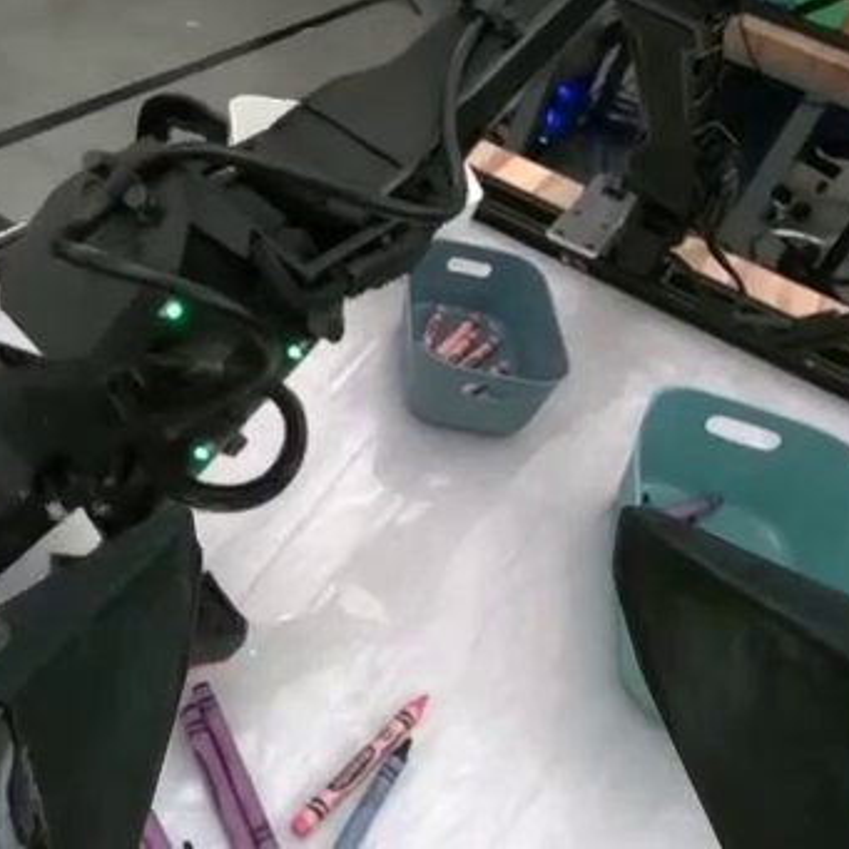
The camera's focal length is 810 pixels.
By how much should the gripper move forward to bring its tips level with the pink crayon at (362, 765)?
Around 19.2 centimeters
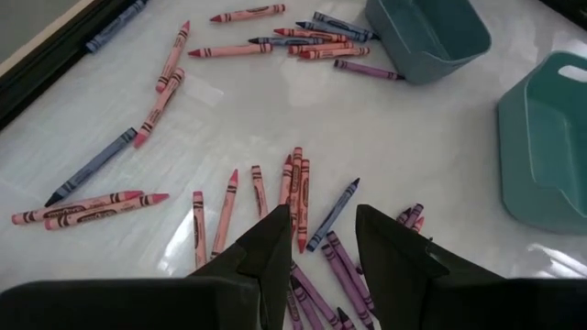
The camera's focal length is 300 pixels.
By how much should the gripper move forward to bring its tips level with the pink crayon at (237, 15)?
Around 28.4 centimeters
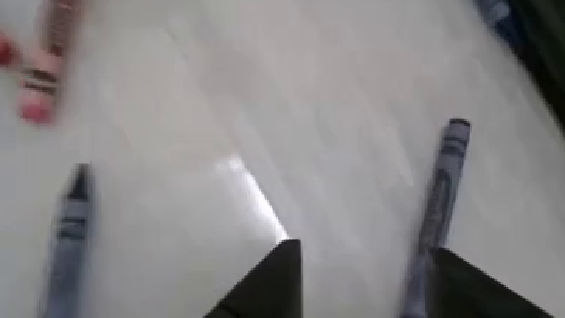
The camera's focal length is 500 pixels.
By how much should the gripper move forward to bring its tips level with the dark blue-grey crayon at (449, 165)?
Around 7.6 centimeters
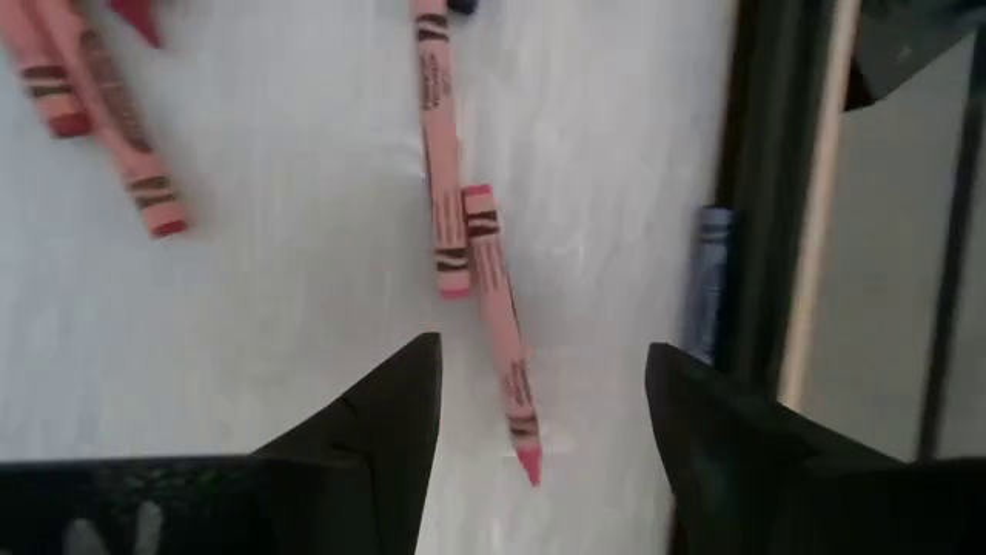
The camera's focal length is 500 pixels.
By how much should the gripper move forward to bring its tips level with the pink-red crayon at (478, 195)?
Around 4.2 centimeters
